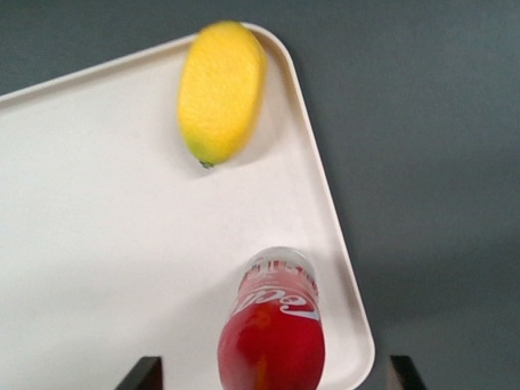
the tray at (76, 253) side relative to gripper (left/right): Left.
